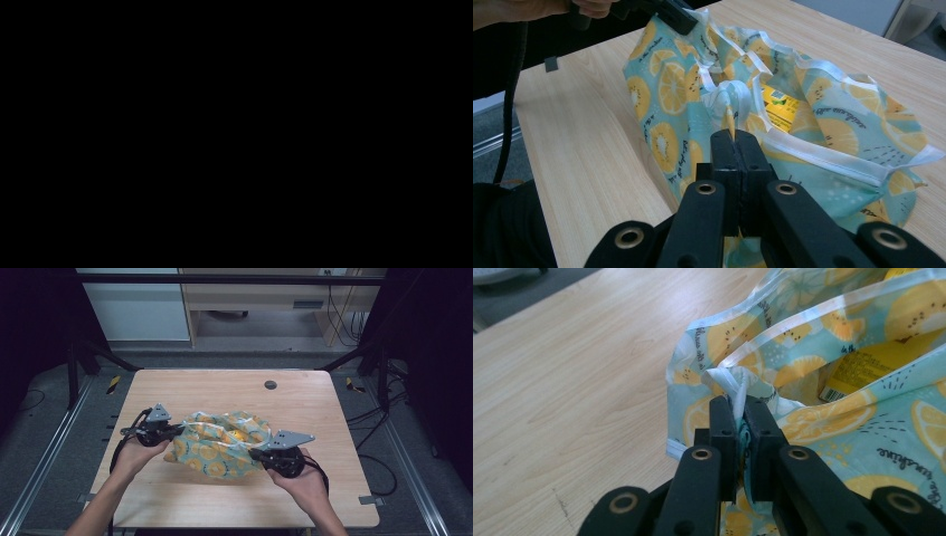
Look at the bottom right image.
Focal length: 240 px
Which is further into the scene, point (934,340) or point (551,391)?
Point (551,391) is further away.
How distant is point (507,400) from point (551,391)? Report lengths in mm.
Roughly 48 mm.
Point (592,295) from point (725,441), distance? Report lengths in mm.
Around 359 mm, point to point.
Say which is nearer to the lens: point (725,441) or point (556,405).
Point (725,441) is closer.
